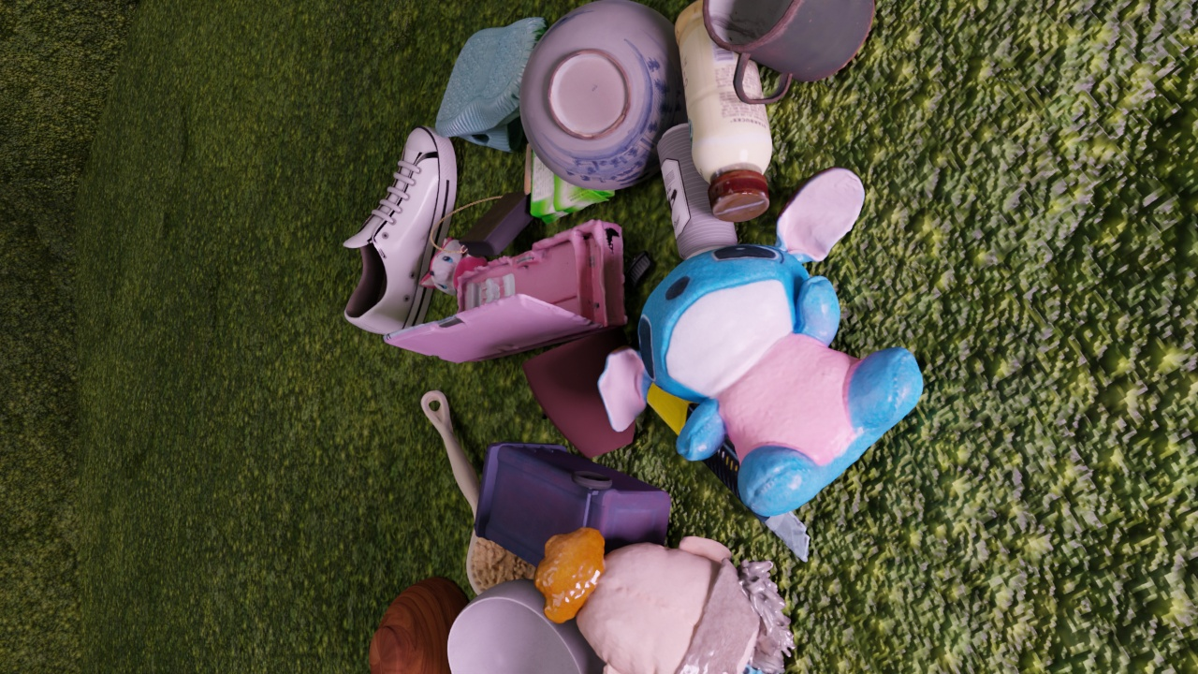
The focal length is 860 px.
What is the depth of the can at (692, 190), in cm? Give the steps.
Opposite edges: (673, 126), (709, 250)
Actual size across the view ≈ 9.6 cm
Apparent size = √((709 - 673)² + (250 - 126)²) = 129 px
Depth = focal length × actual size / apparent size = 860 × 9.6 / 129 = 64.0 cm
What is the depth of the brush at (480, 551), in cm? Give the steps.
Opposite edges: (422, 395), (519, 580)
Actual size across the view ≈ 20.2 cm
Apparent size = √((519 - 422)² + (580 - 395)²) = 209 px
Depth = focal length × actual size / apparent size = 860 × 20.2 / 209 = 83.1 cm
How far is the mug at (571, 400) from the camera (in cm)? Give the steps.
Opposite edges: (570, 342), (612, 451)
Actual size across the view ≈ 9.5 cm
Apparent size = √((612 - 570)² + (451 - 342)²) = 117 px
Depth = focal length × actual size / apparent size = 860 × 9.5 / 117 = 69.8 cm
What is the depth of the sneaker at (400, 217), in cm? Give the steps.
Opposite edges: (423, 126), (371, 332)
Actual size across the view ≈ 23.9 cm
Apparent size = √((423 - 371)² + (332 - 126)²) = 212 px
Depth = focal length × actual size / apparent size = 860 × 23.9 / 212 = 97.0 cm
